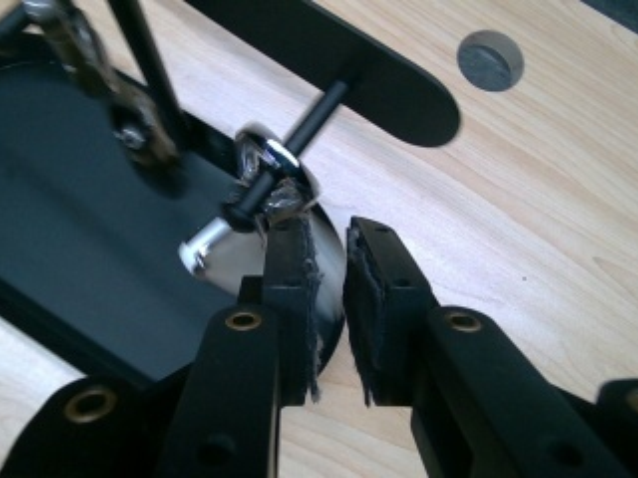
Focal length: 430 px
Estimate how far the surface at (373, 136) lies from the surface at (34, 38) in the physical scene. 23.3 centimeters
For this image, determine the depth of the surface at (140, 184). 27.2 centimeters
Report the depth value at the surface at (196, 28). 29.9 centimeters
